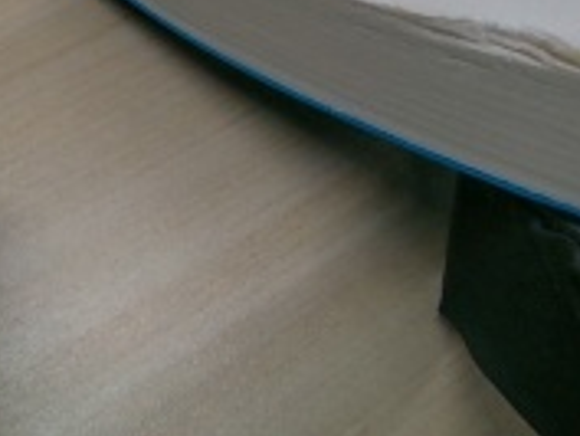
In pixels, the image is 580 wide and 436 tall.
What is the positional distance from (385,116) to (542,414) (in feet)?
0.142

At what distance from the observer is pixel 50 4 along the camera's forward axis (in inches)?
4.97

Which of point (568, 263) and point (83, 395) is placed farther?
point (83, 395)

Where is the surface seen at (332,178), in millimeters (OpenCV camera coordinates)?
(7, -7, 125)

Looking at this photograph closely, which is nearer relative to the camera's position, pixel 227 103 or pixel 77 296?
pixel 77 296

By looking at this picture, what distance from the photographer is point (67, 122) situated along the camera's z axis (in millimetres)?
117

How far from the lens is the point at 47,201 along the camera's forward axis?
0.111 m

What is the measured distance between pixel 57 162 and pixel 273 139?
0.037 m

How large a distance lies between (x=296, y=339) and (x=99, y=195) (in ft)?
0.125

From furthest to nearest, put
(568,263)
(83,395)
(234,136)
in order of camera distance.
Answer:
(234,136)
(83,395)
(568,263)

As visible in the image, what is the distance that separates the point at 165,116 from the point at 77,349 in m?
0.043

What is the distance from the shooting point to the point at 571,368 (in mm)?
79

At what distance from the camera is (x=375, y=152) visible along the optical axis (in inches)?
5.06

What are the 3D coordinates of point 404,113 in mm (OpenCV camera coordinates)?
(15, -15, 103)

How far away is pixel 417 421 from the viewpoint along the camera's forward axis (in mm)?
111

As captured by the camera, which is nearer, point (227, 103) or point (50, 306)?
point (50, 306)

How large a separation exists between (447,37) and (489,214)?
23 mm

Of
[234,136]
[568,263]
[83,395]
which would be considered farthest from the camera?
[234,136]

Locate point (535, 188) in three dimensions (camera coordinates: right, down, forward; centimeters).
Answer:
(2.6, -0.4, 8.5)

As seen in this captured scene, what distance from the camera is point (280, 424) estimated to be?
106 millimetres

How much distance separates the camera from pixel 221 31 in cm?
11.7

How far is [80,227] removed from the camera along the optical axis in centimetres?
11.0

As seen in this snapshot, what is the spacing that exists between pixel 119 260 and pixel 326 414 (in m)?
0.038
